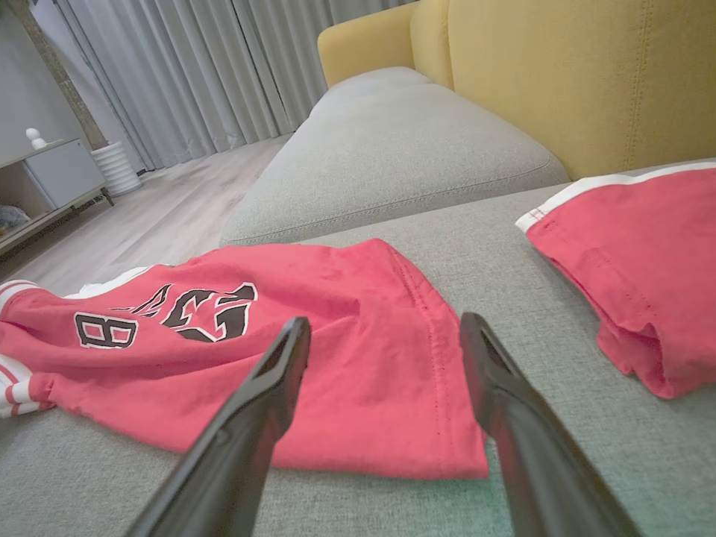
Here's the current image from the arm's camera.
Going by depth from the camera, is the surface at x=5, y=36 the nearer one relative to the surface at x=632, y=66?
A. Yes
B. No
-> B. No
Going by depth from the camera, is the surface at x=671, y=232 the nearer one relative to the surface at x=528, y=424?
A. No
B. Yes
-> A. No
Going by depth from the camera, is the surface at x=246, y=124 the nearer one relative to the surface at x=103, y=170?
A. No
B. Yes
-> A. No
